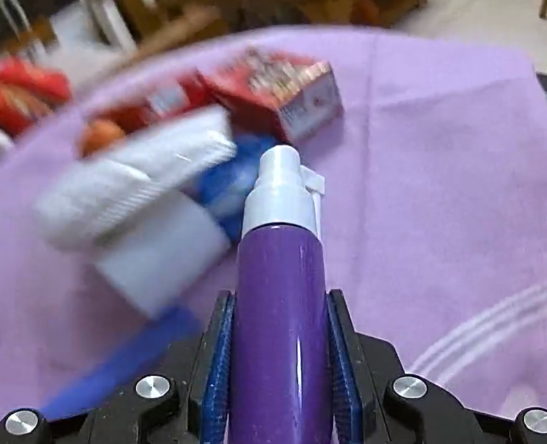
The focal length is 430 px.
The point at (108, 25) — depth (inches)? No need to be exact. Digits only. -> 111
how about the point at (88, 303), is it farther than 5 inches from the camera -> Yes.
Between the point at (126, 333) and the point at (534, 3), how much farther out is the latter (inches)? No need to be exact. Digits only. -> 59
Pick the farther one: the point at (142, 232) or the point at (258, 65). -> point at (258, 65)
